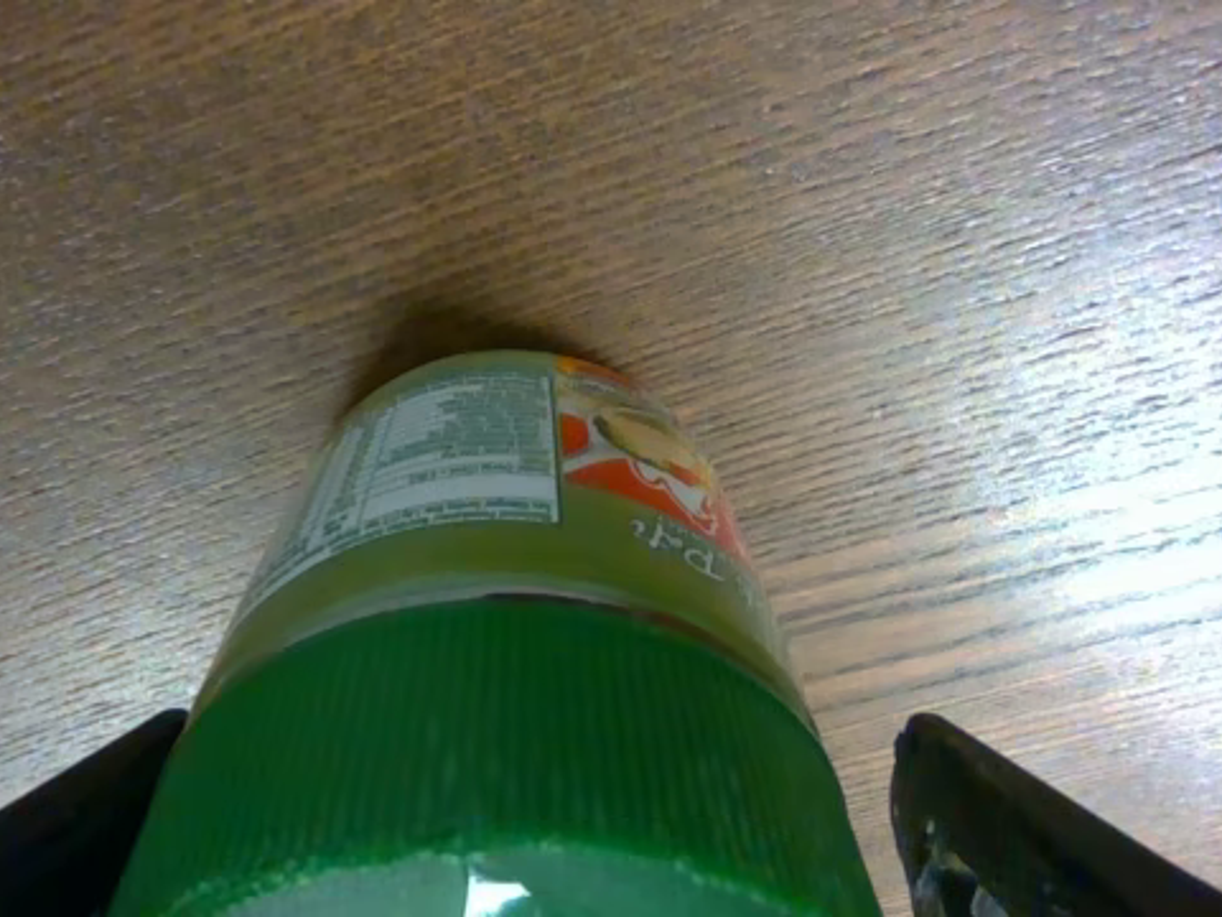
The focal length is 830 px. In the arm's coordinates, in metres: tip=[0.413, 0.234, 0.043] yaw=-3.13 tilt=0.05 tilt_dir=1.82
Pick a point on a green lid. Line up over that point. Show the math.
Green lid: at (500, 755)
Where the gripper would land: (538, 534)
Offset right in the picture ≈ -0.003 m
Offset up in the picture ≈ 0.027 m (measured in the arm's xy plane; from this camera angle, the point appears below the landing spot)
Picture right, in the arm's axes = (cos(yaw), sin(yaw)) = (cos(-3.13), sin(-3.13)) = (-1.000, -0.012)
Picture up, in the arm's axes = (-sin(yaw), cos(yaw)) = (0.012, -1.000)
Move = offset right * picture right + offset up * picture up = -0.003 * (-1.000, -0.012) + 0.027 * (0.012, -1.000) = (0.003, -0.027) m
Target = tip + move = (0.413, 0.234) + (0.003, -0.027) = (0.416, 0.207) m
Length of the move = sqrt(0.003^2 + (-0.027)^2) = 0.027 m
Lined up already (within 0.02 m)? 0.027 >= 0.02, so no
